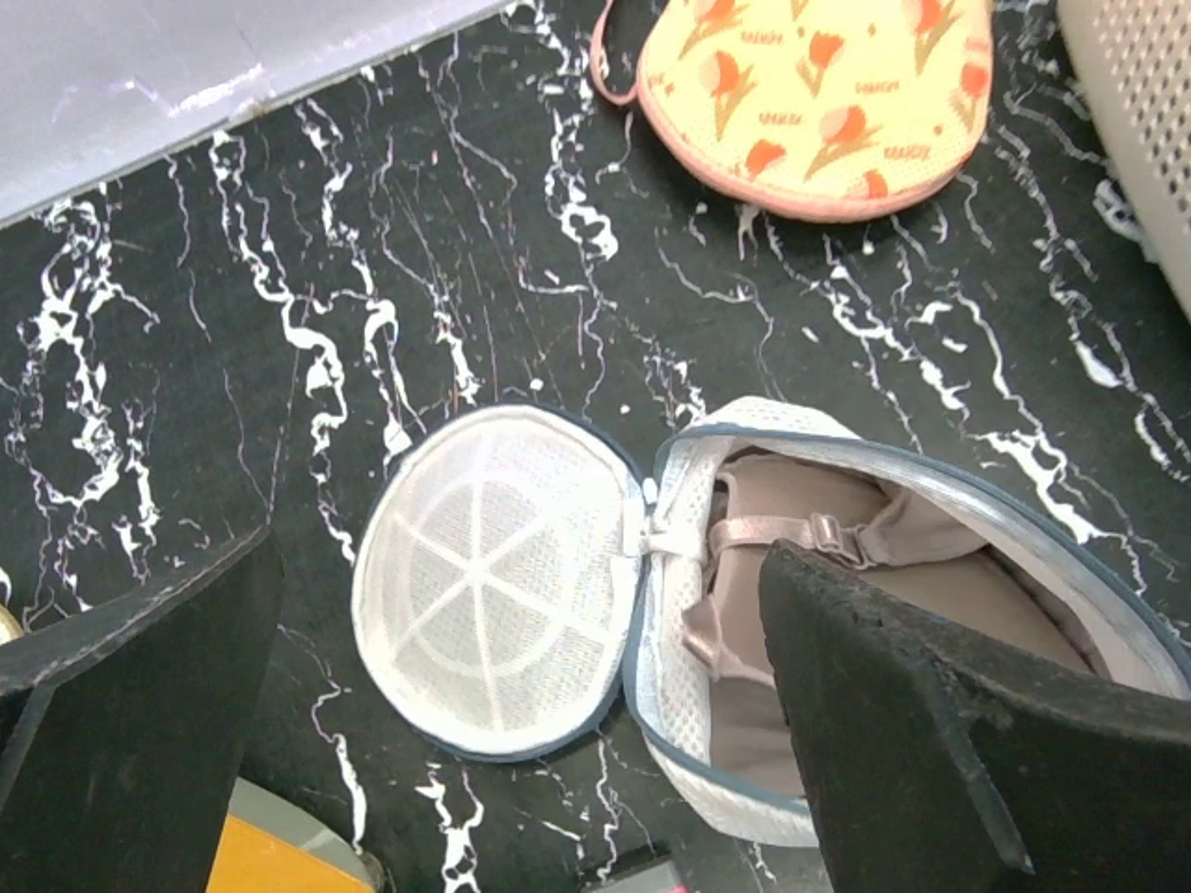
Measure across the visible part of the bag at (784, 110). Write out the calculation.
Real size ≈ 17.0 cm
Opposite edges: (642, 110), (987, 110)
Size in pixels = 987 − 642 = 345 px
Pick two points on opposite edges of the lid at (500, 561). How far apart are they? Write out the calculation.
Real size ≈ 15.6 cm
Opposite edges: (458, 751), (534, 408)
Size in pixels = √((534 − 458)² + (751 − 408)²) = 351 px
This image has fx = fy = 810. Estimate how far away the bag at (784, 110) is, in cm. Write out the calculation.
Distance = focal length × real size ÷ size in pixels = 810 × 17.0 ÷ 345 = 39.9 cm
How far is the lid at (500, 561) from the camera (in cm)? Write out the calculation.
Distance = focal length × real size ÷ size in pixels = 810 × 15.6 ÷ 351 = 36.0 cm
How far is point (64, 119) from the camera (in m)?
0.506
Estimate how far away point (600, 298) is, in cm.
43.8
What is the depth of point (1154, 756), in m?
0.054
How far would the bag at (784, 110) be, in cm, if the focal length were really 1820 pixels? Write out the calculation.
Distance = focal length × real size ÷ size in pixels = 1820 × 17.0 ÷ 345 = 89.7 cm
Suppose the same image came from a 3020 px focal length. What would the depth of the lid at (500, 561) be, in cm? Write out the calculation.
Distance = focal length × real size ÷ size in pixels = 3020 × 15.6 ÷ 351 = 134.2 cm
